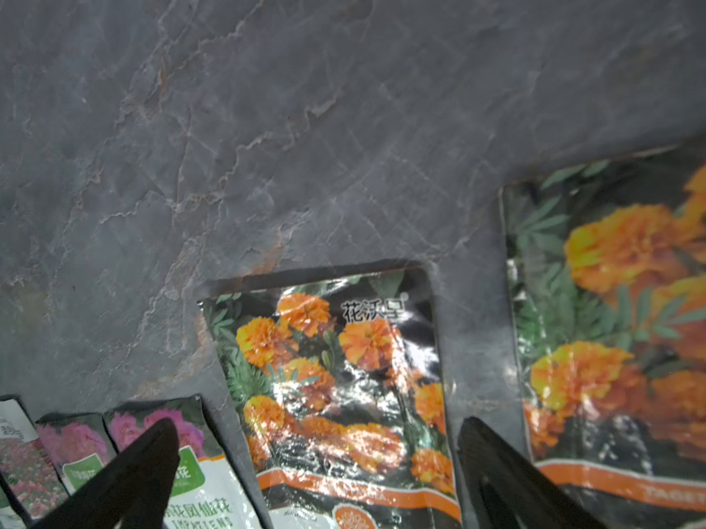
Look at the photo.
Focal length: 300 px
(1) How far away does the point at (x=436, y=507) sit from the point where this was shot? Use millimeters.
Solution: 148 millimeters.
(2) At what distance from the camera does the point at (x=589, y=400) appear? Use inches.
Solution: Roughly 4.6 inches.
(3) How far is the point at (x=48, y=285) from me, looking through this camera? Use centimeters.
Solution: The point at (x=48, y=285) sits about 18.2 centimeters away.
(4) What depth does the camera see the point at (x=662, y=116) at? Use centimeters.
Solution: Estimated at 9.1 centimeters.
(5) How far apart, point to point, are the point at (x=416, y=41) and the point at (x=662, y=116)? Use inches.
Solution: ~2.8 inches
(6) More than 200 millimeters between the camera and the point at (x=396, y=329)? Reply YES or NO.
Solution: NO
